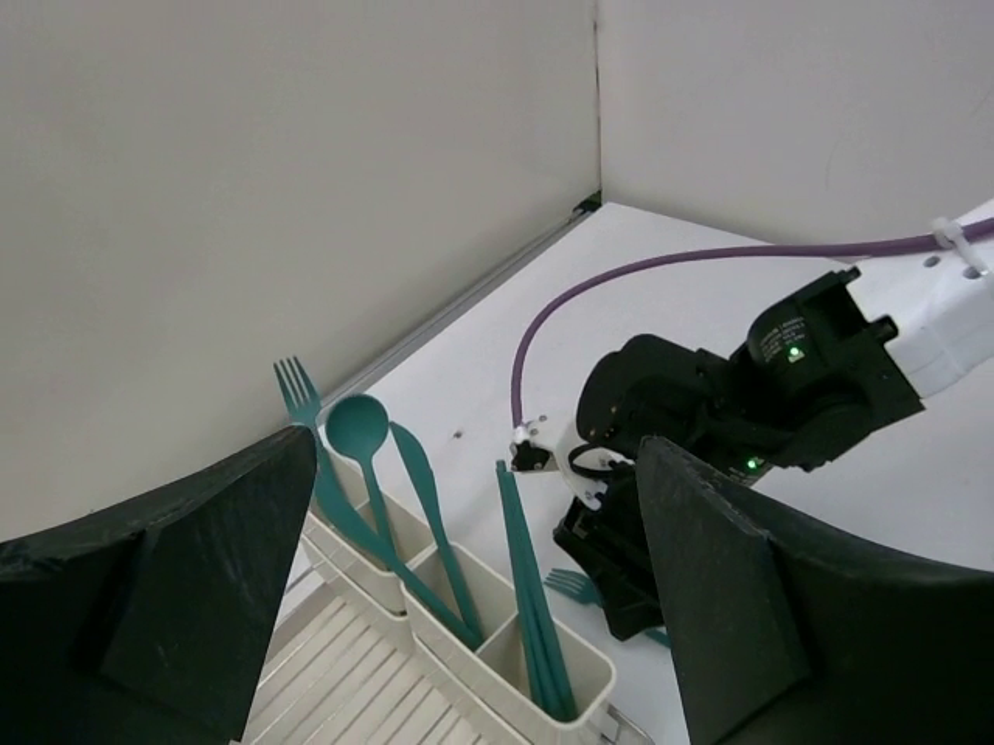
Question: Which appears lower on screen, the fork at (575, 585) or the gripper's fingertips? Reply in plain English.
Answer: The fork at (575, 585) is lower in the image.

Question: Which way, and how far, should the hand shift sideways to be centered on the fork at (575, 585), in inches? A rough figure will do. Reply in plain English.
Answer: My estimate is 3 in to the right.

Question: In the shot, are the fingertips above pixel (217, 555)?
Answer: Yes.

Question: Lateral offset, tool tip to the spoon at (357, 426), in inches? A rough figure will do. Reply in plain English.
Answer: Maybe 3 in to the left.

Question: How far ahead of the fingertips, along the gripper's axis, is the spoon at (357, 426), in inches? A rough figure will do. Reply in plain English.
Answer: About 6 in, forward only.

